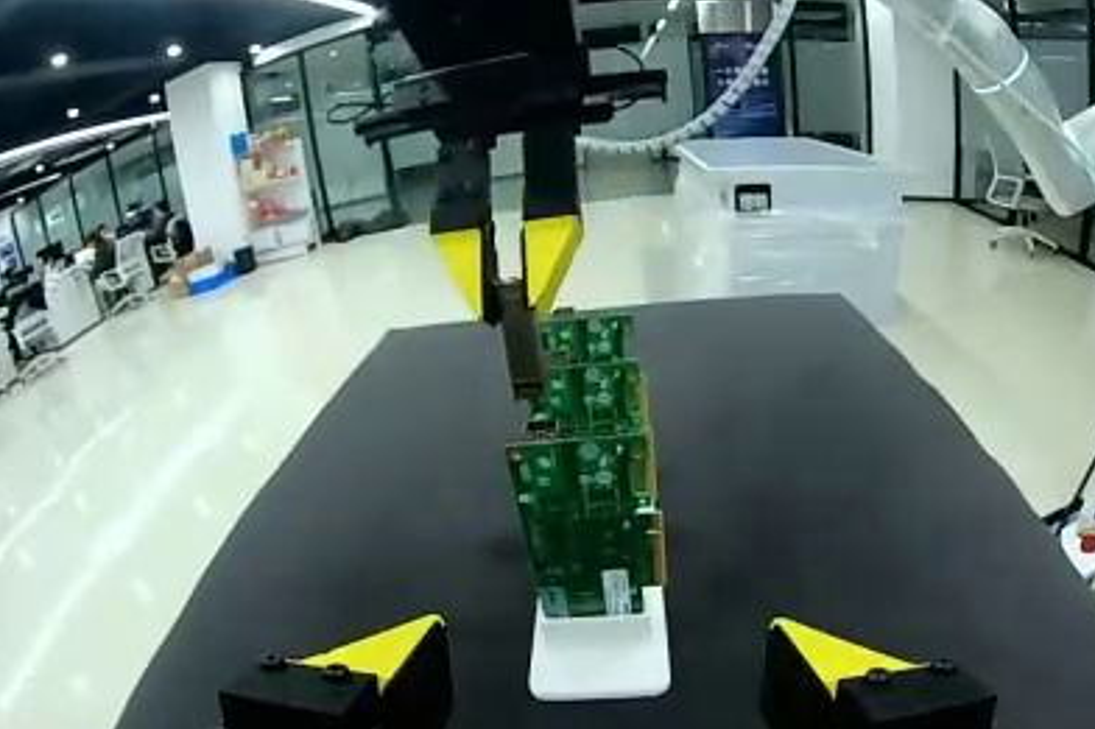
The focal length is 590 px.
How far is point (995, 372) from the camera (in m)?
2.186
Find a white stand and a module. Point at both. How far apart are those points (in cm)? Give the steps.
White stand: pixel (601, 657), depth ~ 32.1 cm
Module: pixel (582, 456), depth ~ 26.3 cm
Difference across the image ~ 12.3 cm
Depth difference = 32.1 - 26.3 = 5.8 cm
Straight-line distance = sqrt(difference across the image**2 + depth difference**2) = sqrt(12.3**2 + 5.8**2) = 13.6 cm
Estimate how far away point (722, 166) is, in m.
2.364
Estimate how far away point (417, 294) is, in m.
3.550
